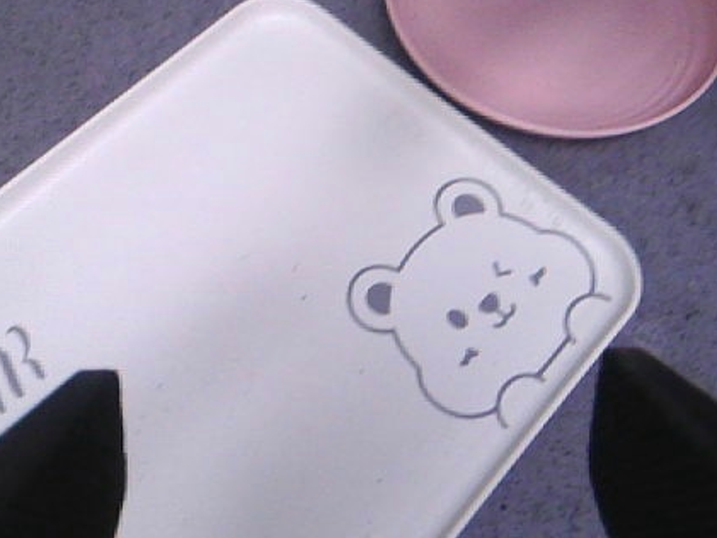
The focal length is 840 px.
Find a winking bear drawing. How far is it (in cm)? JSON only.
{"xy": [477, 302], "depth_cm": 41.7}
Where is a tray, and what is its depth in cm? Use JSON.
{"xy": [341, 302], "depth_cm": 41.4}
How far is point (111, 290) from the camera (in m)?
0.410
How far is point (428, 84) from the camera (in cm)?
47.5
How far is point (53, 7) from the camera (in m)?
0.490
